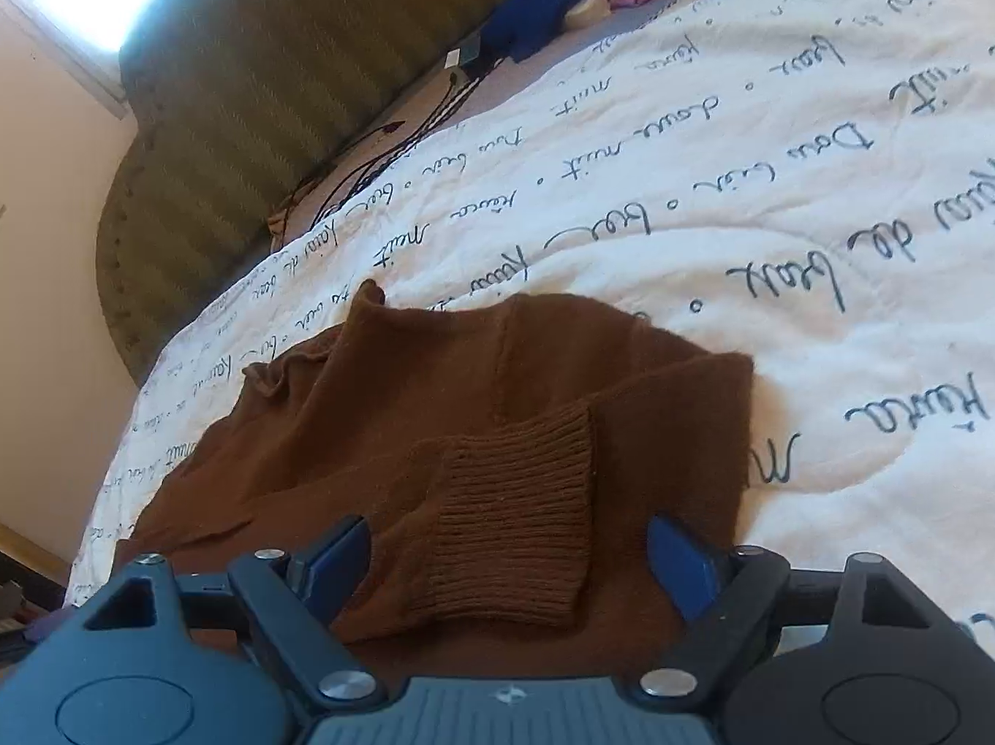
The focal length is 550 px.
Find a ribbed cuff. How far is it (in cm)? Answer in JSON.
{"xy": [511, 544], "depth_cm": 16.1}
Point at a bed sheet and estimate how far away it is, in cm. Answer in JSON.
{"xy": [840, 168], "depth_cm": 16.5}
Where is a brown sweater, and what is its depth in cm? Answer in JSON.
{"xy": [507, 448], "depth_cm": 16.8}
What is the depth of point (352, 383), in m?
0.26
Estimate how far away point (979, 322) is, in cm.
10.9
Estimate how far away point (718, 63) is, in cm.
24.0
